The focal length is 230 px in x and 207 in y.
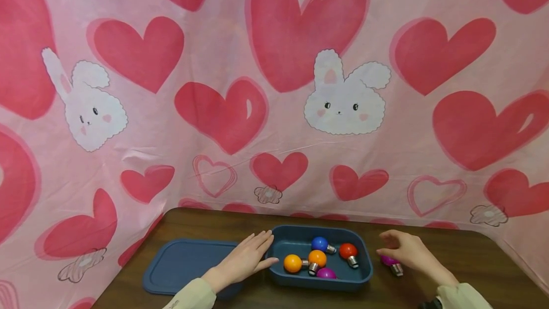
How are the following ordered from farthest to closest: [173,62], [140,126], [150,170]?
[150,170] → [140,126] → [173,62]

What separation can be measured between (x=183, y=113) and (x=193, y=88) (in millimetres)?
80

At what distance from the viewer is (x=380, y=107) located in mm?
513

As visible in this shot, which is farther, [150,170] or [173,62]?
[150,170]

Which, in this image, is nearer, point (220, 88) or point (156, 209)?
point (220, 88)

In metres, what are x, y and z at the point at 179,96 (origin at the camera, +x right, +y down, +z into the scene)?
(-0.231, -0.156, 0.551)

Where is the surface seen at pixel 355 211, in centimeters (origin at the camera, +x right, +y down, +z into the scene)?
(24.7, 19.4, 70.7)

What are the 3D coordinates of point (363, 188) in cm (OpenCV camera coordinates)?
(24.6, 10.7, 64.6)

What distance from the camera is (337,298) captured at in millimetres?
500

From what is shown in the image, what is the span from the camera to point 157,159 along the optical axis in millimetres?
581

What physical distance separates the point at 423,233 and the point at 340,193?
34.5cm

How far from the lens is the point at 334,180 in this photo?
0.636 metres

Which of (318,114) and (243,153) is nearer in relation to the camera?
(318,114)

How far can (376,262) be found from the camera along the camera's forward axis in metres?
0.597

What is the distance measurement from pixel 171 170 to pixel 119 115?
0.207 meters

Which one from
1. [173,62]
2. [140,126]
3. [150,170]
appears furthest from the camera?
[150,170]

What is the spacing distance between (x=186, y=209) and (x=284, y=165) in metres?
0.415

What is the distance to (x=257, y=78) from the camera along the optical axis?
52.1 centimetres

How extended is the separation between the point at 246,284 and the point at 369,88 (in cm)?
57.1

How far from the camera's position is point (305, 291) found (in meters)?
0.519

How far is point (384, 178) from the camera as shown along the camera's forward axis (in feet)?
2.056

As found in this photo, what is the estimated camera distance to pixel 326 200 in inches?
26.97

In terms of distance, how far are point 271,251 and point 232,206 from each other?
0.213m
